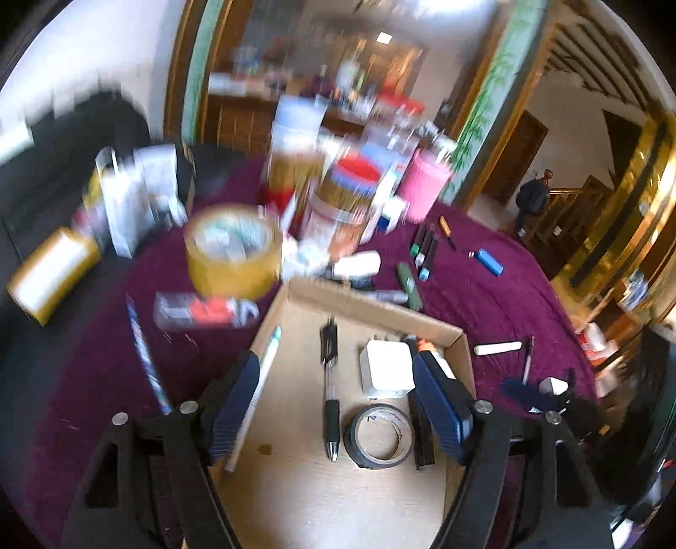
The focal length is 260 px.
Where in the image do you see the pink cup, and how far from the camera (in inches)? Answer "null" if you can't see it. (423, 186), 18.5 inches
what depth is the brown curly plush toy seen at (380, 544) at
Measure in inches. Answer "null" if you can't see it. null
What distance separates the point at (224, 265) from the camera? Measure in inches. 9.1 inches.
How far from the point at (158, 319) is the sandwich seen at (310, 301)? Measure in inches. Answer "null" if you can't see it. null
How far from the camera would you say the shallow cardboard tray seen at (368, 302) is? Measure in inches. Answer "null" if you can't see it. 10.4 inches.
